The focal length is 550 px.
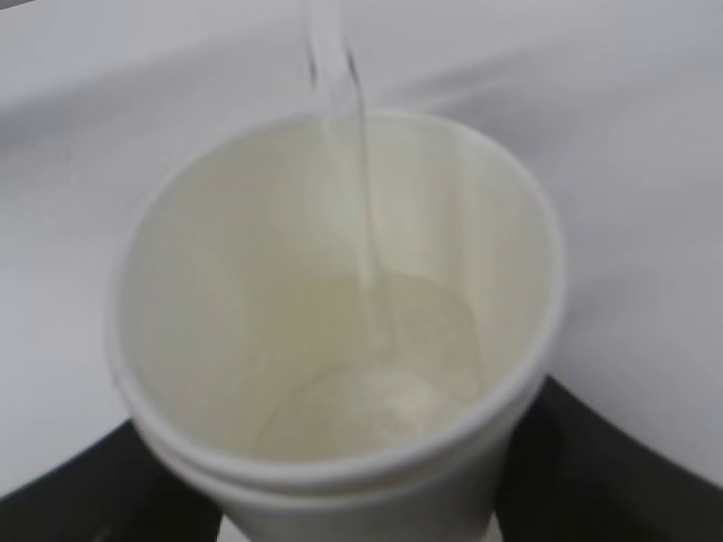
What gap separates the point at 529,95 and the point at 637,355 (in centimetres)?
18.1

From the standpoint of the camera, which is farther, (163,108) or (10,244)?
(163,108)

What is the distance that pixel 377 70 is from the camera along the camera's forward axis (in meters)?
0.369

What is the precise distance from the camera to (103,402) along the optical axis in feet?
0.673

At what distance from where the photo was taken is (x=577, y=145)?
0.918 feet

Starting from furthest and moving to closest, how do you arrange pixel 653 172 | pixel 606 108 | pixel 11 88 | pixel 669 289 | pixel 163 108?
pixel 11 88, pixel 163 108, pixel 606 108, pixel 653 172, pixel 669 289

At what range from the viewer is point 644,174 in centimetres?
25.8

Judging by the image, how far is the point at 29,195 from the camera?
0.314 m

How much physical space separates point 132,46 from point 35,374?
0.328 m

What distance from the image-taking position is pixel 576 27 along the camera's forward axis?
374 mm

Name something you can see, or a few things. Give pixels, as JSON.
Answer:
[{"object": "cup", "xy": [327, 339]}, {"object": "stream", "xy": [362, 226]}]

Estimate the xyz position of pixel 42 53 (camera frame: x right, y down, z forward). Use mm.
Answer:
(-274, -168, 476)

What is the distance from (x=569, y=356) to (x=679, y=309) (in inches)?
1.81

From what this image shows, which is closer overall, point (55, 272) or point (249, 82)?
point (55, 272)

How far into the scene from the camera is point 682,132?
0.277 m

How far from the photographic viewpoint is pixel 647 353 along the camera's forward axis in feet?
0.624

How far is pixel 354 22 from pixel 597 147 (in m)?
0.236

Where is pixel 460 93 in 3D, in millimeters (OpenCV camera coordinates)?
(58, -95, 334)
